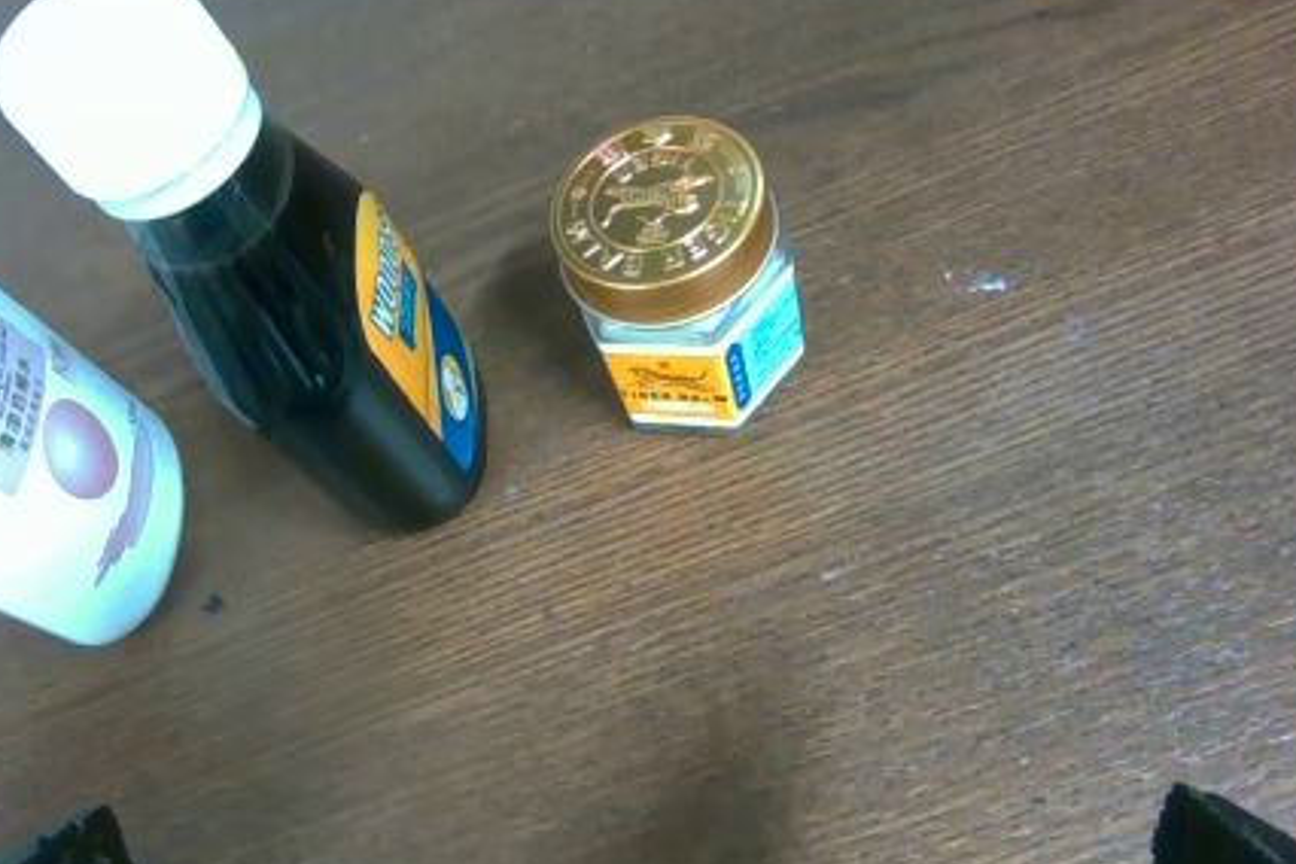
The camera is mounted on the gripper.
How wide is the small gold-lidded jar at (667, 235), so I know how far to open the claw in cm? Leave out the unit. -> 3.7
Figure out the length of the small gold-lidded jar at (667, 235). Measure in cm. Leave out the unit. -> 5.9
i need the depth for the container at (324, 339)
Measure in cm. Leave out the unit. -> 16.3
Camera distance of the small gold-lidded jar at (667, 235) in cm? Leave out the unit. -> 16.7
